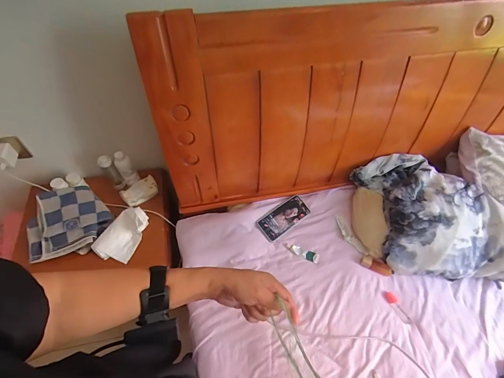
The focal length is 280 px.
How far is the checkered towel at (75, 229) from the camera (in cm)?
81.6
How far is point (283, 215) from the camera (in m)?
0.848
